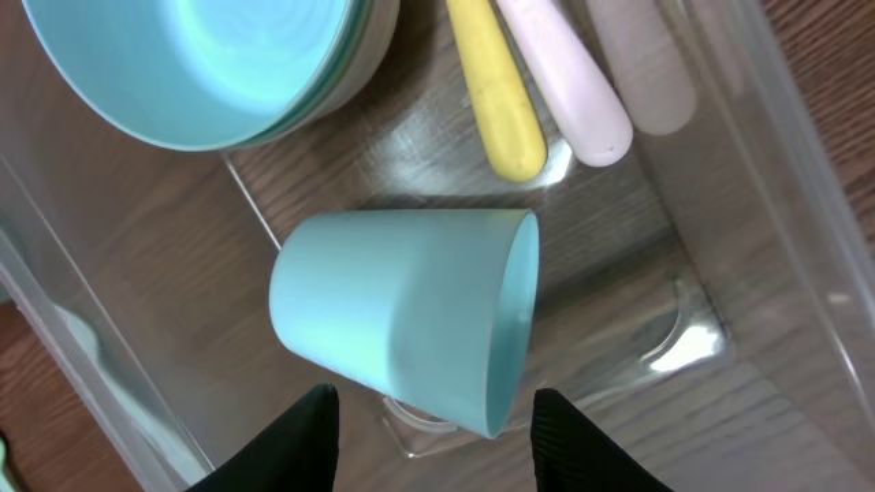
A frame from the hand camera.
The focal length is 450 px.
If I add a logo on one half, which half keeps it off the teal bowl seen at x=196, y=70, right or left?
right
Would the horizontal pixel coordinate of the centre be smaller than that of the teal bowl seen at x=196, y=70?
no
